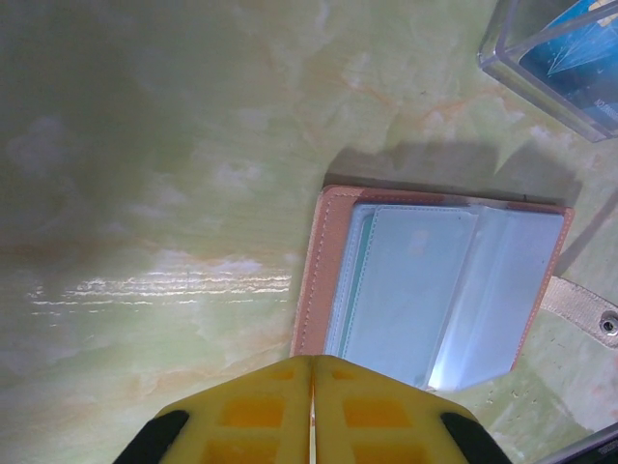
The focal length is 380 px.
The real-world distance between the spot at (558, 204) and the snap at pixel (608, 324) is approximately 66 mm.
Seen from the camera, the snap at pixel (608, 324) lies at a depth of 194 mm.
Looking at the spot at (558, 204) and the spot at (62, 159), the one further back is the spot at (558, 204).
